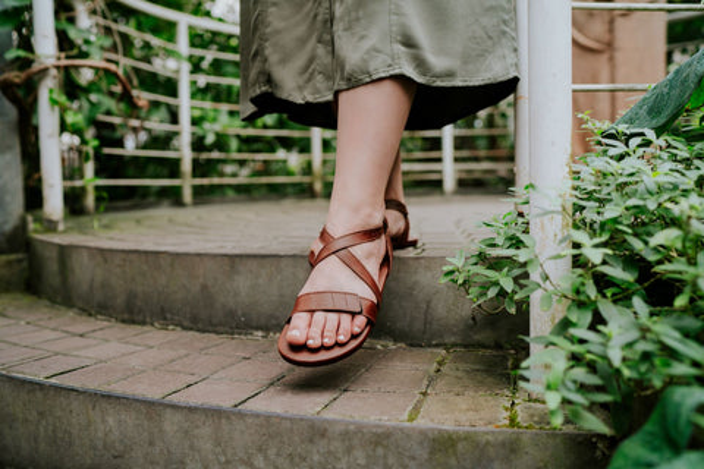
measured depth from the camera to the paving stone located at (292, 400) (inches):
29.1
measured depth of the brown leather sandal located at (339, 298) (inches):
30.3
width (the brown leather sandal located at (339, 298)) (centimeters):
7.9
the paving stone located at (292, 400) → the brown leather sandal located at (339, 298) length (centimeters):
10.9
